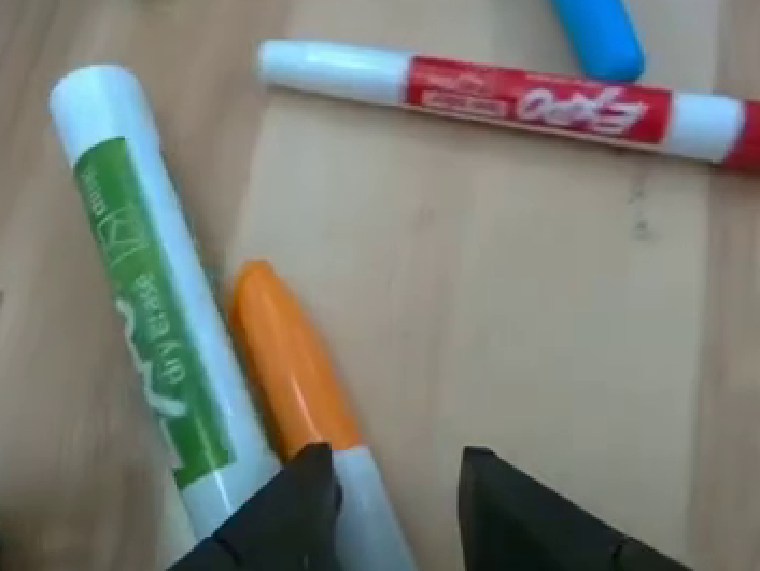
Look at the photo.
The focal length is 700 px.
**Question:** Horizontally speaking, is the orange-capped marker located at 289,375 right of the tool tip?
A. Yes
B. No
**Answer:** B. No

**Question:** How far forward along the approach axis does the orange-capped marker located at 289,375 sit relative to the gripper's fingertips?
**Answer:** 10 mm

